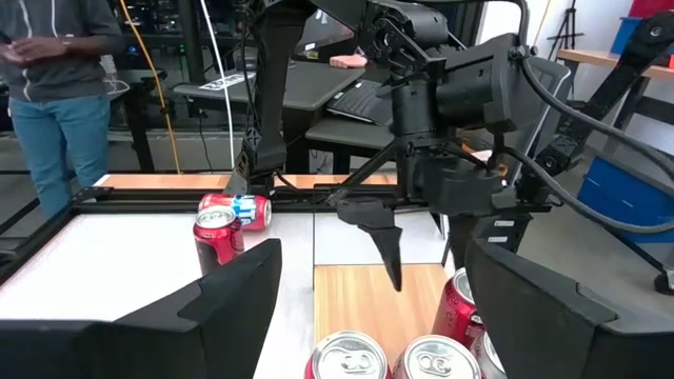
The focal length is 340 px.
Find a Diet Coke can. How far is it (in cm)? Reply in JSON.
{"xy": [348, 357], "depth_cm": 24.6}
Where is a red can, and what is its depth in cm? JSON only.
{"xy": [457, 324], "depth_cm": 32.2}
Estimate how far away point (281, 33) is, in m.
0.504
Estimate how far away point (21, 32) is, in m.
1.291
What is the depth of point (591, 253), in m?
1.935
